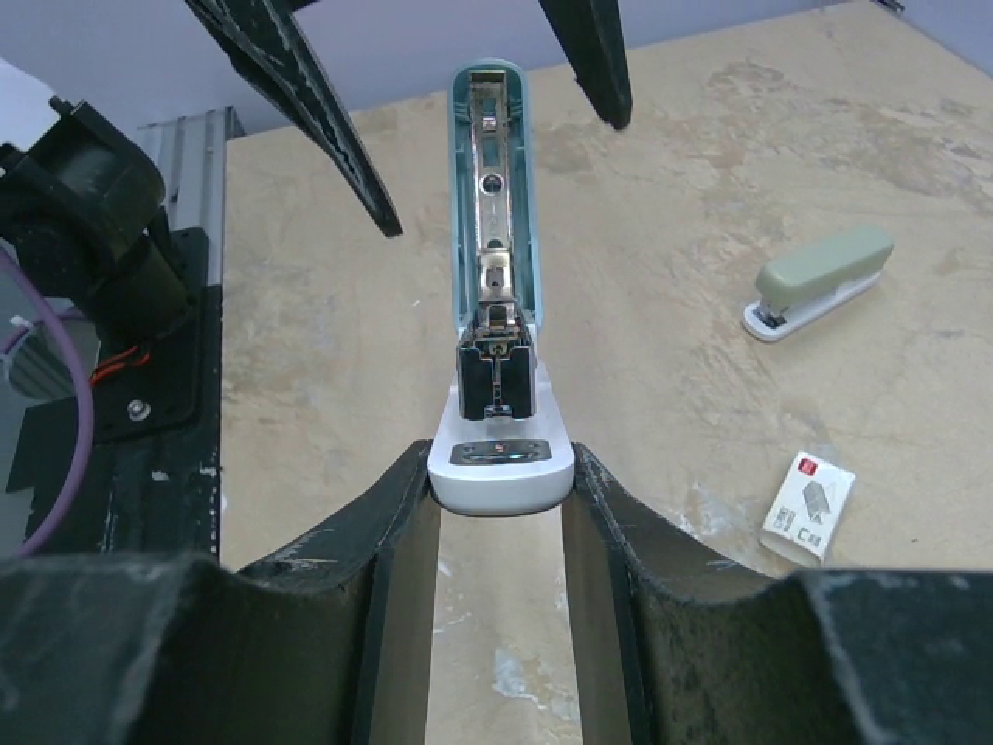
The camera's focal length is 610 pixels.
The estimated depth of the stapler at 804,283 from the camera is 35.8 cm.
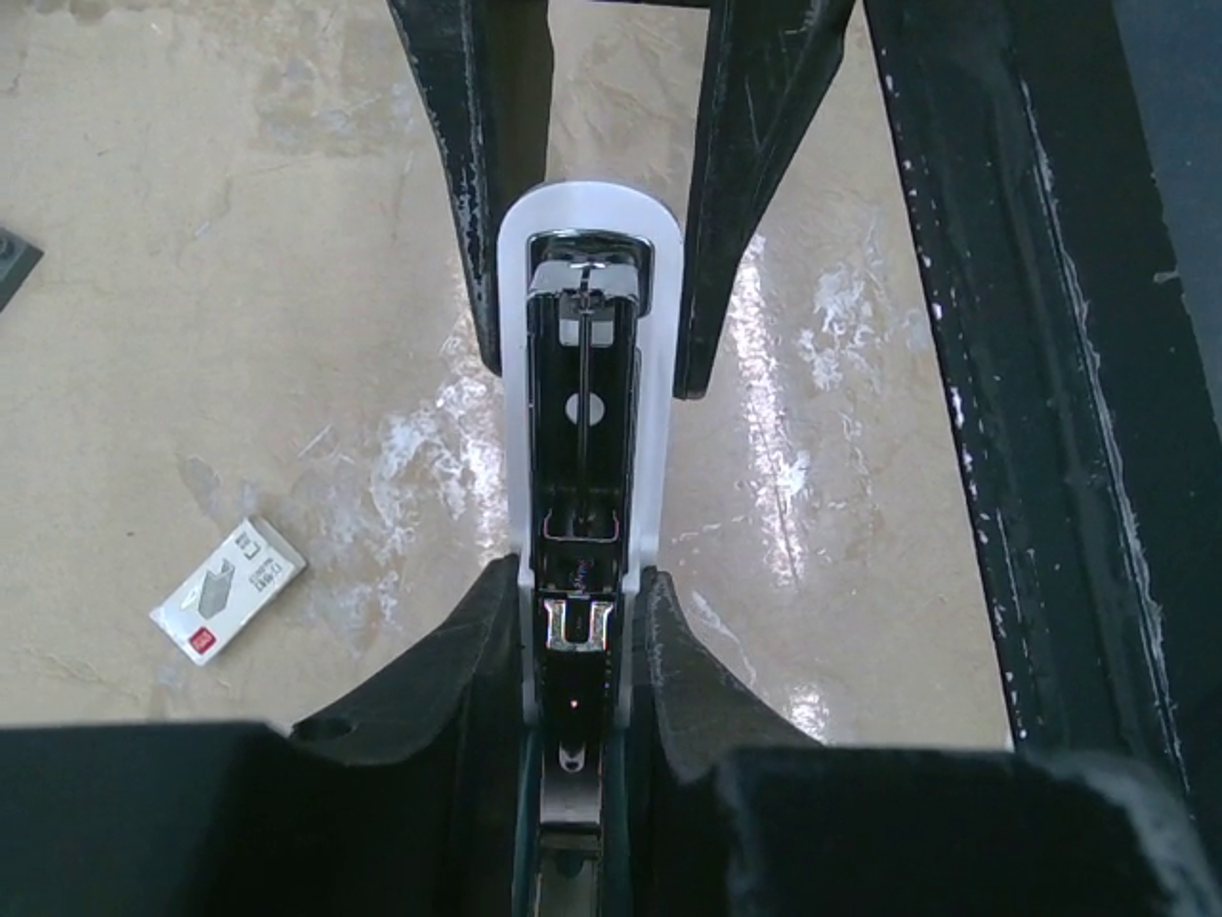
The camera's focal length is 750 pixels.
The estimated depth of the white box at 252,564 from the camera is 29.8 cm.
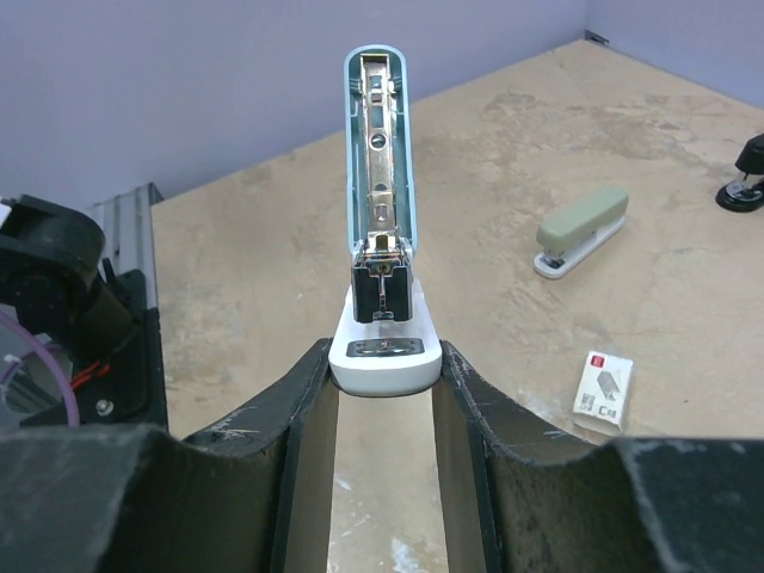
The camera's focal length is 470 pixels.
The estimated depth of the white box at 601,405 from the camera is 31.5 cm.
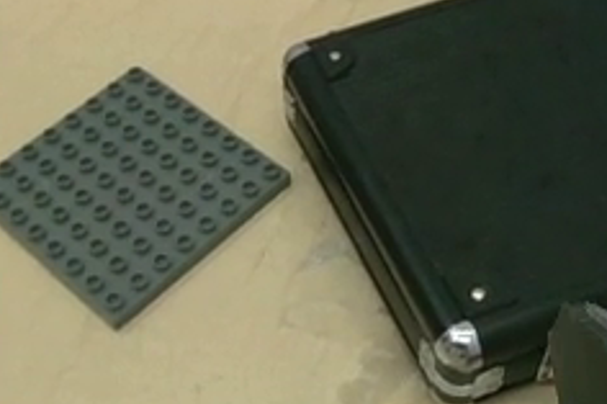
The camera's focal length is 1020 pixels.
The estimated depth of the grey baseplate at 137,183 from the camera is 55.2 cm.
